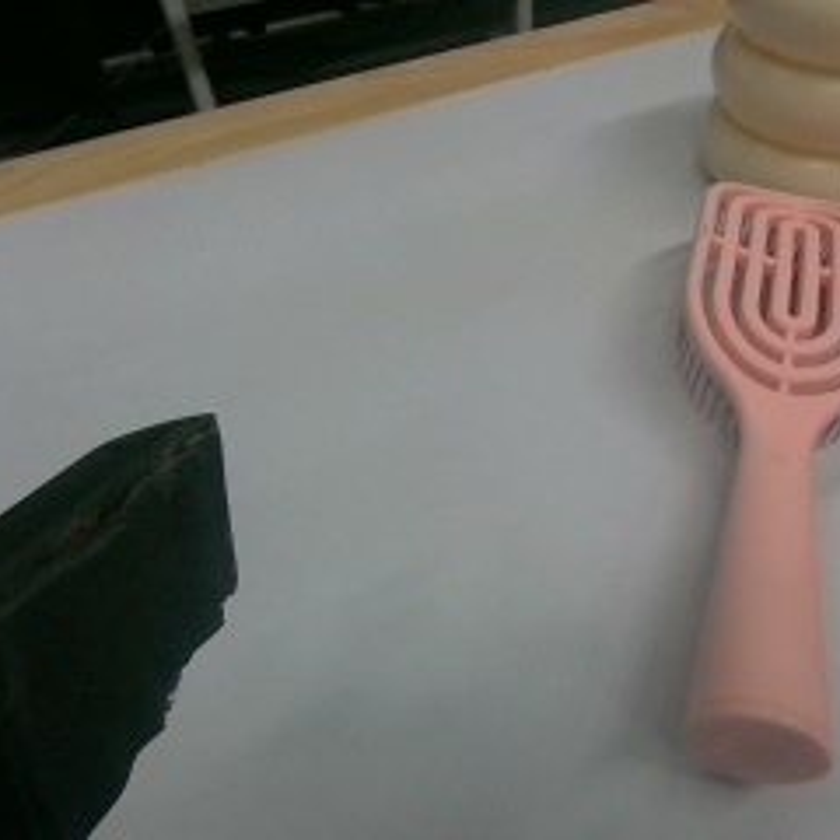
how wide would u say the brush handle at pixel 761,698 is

2.5 cm

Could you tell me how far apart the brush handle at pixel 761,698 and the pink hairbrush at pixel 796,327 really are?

12.5 cm

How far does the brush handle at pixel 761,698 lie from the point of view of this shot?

15.3 cm

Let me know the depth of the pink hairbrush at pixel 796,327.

23.7 cm

